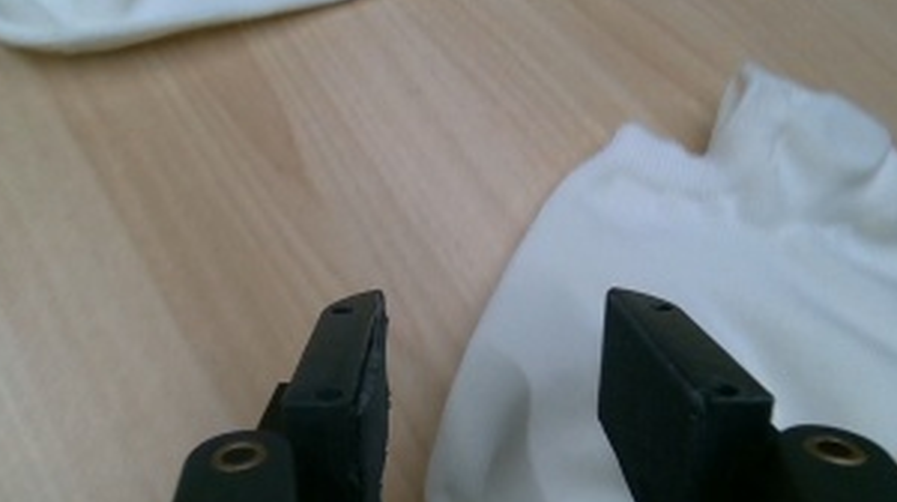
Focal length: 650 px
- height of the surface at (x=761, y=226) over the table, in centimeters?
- 0.0cm
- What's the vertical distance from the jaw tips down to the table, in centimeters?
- 2.5cm
